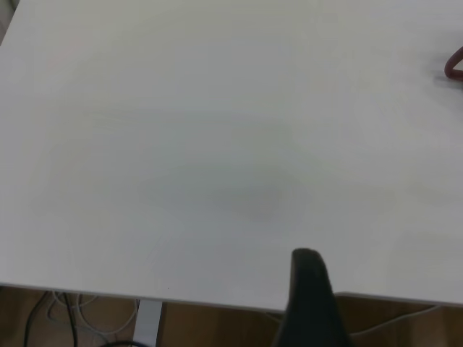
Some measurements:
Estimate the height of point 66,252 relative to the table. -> 0 cm
